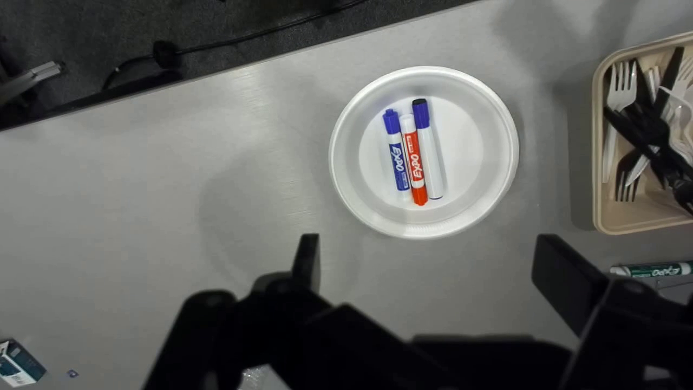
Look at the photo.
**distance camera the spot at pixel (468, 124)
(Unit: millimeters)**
Maybe 473 millimeters.

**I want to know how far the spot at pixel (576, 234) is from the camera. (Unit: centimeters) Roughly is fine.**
54 centimeters from the camera.

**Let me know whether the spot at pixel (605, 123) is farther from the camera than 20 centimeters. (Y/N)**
Y

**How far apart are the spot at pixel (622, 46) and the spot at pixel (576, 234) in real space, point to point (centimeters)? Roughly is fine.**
roughly 24 centimeters

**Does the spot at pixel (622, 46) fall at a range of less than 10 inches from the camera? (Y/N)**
N

